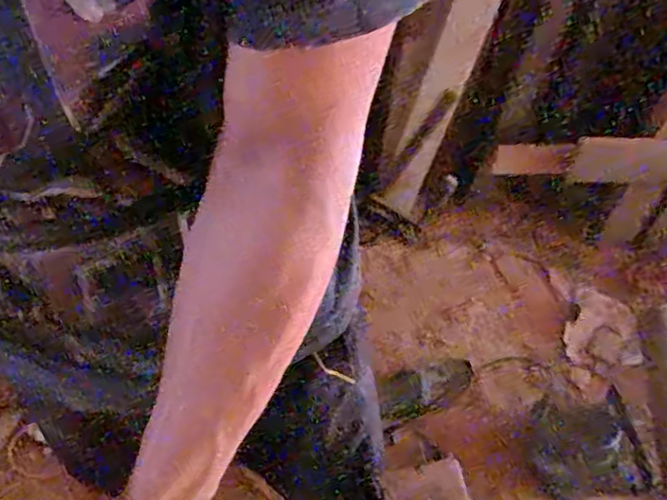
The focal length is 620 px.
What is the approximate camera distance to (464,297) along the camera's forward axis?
1.540 feet

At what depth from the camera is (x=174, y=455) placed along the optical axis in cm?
34.2

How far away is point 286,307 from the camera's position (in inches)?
11.86

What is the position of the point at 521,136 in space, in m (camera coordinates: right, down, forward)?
(0.134, -0.077, 0.478)

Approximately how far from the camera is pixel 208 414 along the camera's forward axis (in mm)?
333

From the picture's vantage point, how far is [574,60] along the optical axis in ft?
1.352

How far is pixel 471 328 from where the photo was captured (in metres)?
0.469

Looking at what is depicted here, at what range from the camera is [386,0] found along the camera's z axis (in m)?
0.225

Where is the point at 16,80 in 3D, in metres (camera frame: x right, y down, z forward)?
(-0.120, -0.062, 0.239)

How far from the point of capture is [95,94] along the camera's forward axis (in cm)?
25.5

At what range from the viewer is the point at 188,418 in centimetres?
33.9
